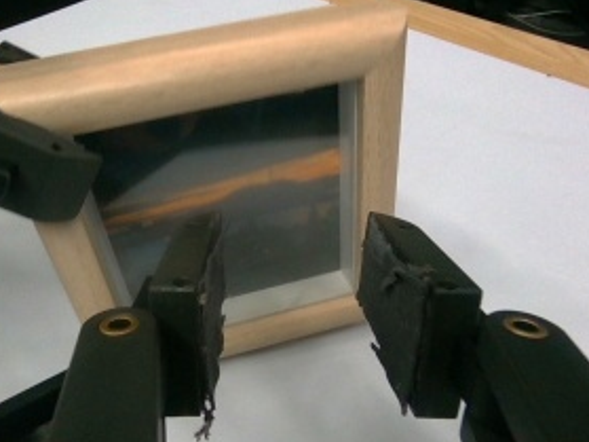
**Which one is less deep in the scene, the spot at pixel (298, 227) or the spot at pixel (136, 77)?
A. the spot at pixel (136, 77)
B. the spot at pixel (298, 227)**
A. the spot at pixel (136, 77)

**Compute the depth of the spot at pixel (129, 79) in camera coordinates.
A. 118 mm
B. 82 mm
C. 57 mm
D. 168 mm**
A. 118 mm

**I'm trying to figure out if the spot at pixel (313, 415) or the spot at pixel (537, 339) is closer to the camera. Which?
A. the spot at pixel (537, 339)
B. the spot at pixel (313, 415)**
A. the spot at pixel (537, 339)

**For the log: distance between the spot at pixel (136, 77) and the spot at pixel (376, 201)?
A. 177 mm
B. 89 mm**
B. 89 mm

